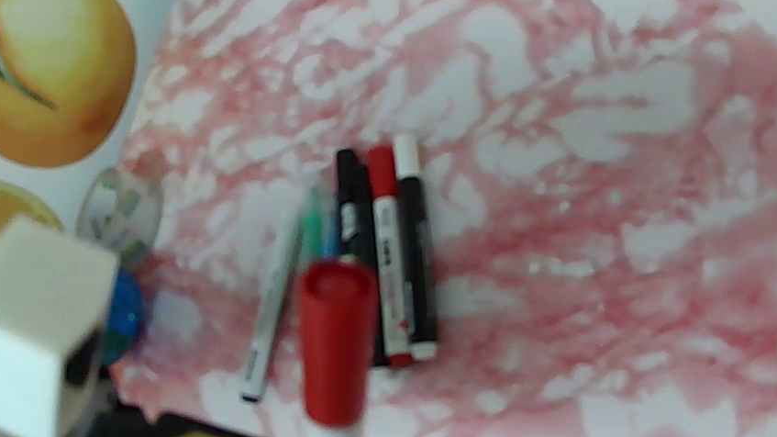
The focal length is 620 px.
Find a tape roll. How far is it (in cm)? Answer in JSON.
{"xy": [122, 209], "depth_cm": 58.9}
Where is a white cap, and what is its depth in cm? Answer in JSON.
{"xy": [407, 160], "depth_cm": 38.7}
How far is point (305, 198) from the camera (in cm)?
44.8
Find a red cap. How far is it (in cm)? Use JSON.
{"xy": [338, 294], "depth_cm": 12.5}
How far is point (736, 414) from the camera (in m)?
0.213
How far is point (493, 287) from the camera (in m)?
0.328
